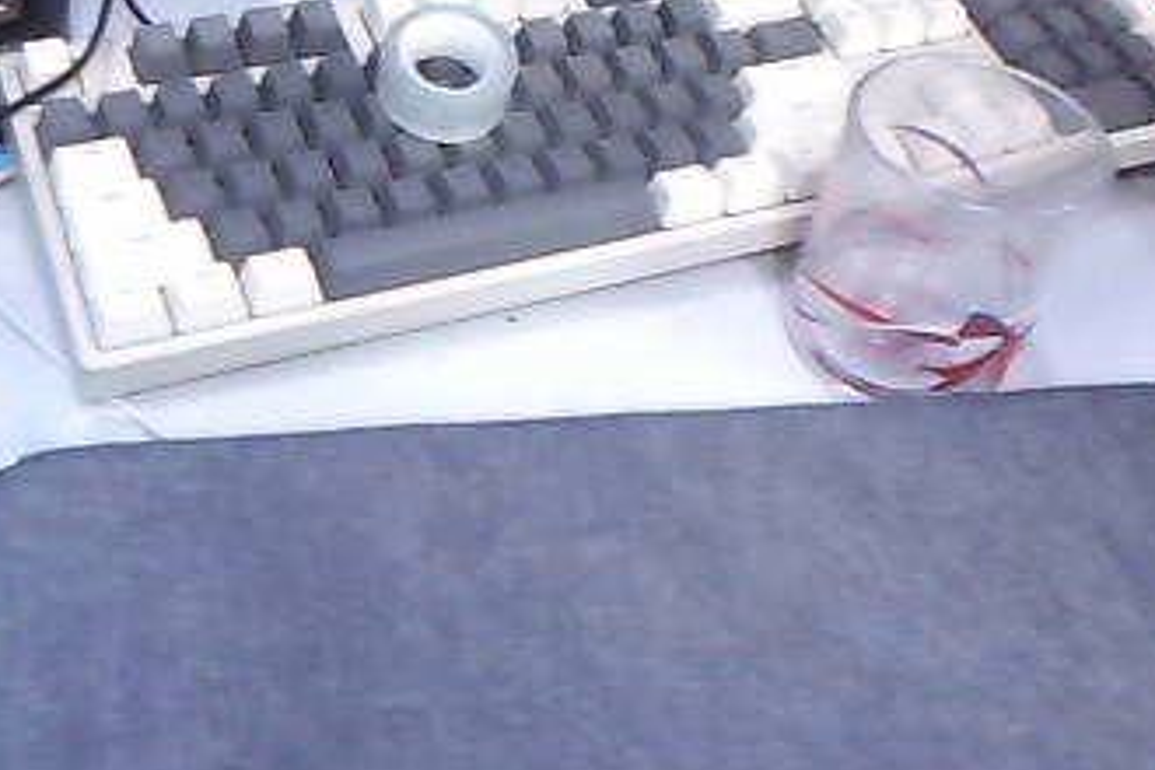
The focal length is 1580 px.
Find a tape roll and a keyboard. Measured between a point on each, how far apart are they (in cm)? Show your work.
Tape roll: at (446, 54), depth ≈ 53.8 cm
Keyboard: at (236, 211), depth ≈ 50.0 cm
Gap across the image ≈ 8.7 cm
Depth gap = 53.8 − 50.0 = 3.8 cm
Total distance = √(gap across the image² + depth gap²) = √(8.7² + 3.8²) = 9.5 cm
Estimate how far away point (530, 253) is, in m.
0.512
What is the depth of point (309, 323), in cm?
48.6
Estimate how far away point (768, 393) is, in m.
0.512
